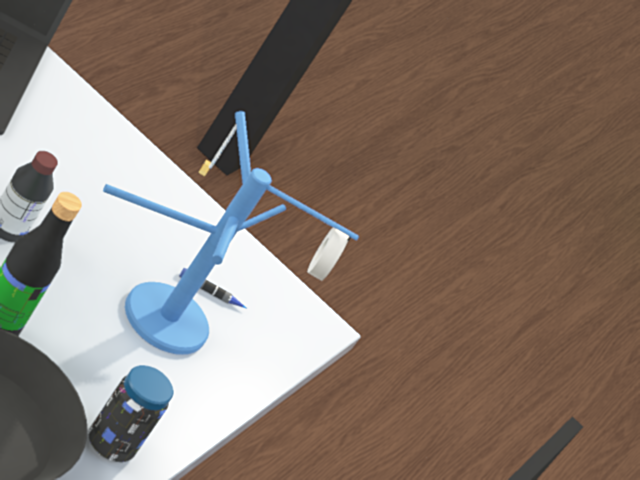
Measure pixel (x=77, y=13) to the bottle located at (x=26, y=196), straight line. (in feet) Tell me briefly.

6.4 feet

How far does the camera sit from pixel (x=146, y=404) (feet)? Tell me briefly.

7.7 feet.

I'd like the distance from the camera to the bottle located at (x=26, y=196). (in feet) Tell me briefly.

Maybe 8.4 feet.

